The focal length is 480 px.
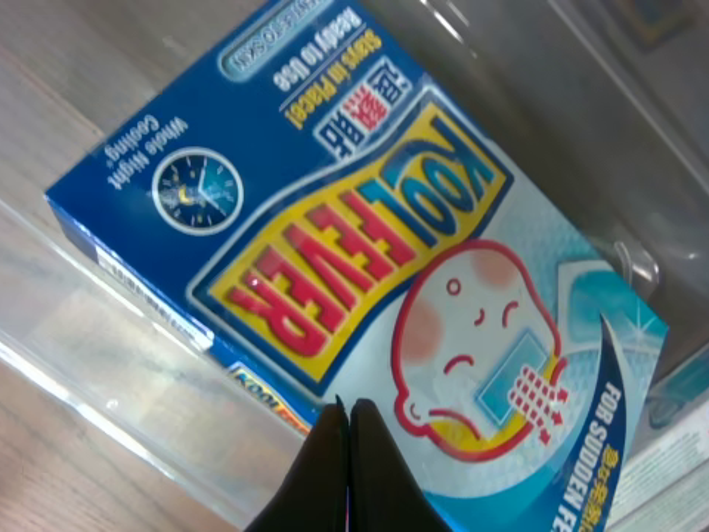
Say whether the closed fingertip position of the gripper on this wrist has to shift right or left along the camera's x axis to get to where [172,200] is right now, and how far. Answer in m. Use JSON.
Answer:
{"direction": "left", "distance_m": 0.042}

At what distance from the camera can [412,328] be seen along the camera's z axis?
5.16 inches

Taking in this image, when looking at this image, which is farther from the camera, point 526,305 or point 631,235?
point 631,235

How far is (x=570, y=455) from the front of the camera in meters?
0.143

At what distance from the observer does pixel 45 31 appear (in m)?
0.164

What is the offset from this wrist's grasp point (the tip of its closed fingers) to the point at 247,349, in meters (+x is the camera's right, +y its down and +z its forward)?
(-0.024, -0.014, 0.020)

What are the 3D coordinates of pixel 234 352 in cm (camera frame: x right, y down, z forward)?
(-2.9, 2.1, 11.4)

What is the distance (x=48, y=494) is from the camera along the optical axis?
0.225 metres

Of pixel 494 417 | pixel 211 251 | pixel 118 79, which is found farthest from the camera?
pixel 118 79

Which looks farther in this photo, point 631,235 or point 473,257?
point 631,235

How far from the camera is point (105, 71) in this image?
16.8 centimetres

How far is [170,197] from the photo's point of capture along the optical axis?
4.51 inches

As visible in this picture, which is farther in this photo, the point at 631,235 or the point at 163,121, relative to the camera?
the point at 631,235

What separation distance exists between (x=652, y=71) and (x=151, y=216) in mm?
174

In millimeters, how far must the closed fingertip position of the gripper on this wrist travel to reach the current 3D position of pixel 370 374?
31

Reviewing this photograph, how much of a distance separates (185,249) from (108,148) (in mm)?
30

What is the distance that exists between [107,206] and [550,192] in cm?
15.1

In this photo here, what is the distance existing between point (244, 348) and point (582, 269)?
4.26 inches

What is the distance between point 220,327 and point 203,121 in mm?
52

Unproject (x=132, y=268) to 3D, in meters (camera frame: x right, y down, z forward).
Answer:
(-0.051, 0.001, 0.109)

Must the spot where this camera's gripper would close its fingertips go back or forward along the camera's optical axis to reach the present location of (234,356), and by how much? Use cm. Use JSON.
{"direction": "forward", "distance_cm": 2.1}

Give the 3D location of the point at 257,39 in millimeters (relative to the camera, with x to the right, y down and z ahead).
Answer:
(-26, -61, 128)

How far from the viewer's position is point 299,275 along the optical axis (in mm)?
122

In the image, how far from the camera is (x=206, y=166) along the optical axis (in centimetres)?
11.9

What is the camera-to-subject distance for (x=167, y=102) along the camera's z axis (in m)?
0.119

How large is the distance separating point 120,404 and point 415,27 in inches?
7.70

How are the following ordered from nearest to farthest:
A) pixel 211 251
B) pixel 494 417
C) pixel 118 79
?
pixel 211 251 < pixel 494 417 < pixel 118 79
